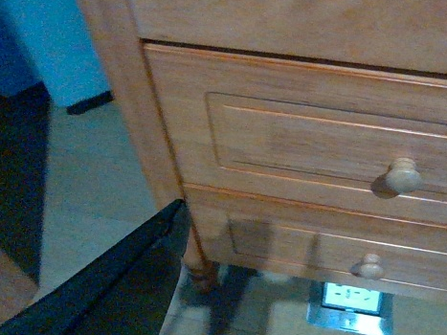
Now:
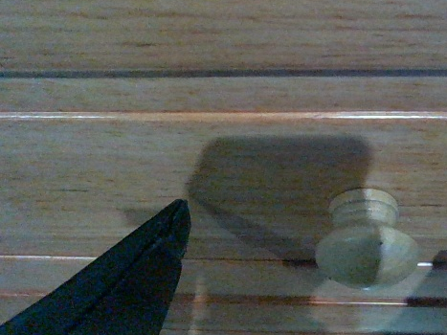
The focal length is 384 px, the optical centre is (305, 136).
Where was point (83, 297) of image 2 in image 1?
on the gripper
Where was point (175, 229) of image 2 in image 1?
on the gripper
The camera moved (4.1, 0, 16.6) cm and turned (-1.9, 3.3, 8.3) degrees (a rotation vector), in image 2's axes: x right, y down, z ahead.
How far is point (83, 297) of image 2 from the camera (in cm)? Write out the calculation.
Same point in image 1: it moves with the camera, so can't triangulate
Depth ≈ 6.6 cm
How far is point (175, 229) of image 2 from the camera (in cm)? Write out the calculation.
Same point in image 1: it moves with the camera, so can't triangulate
Depth ≈ 8.7 cm
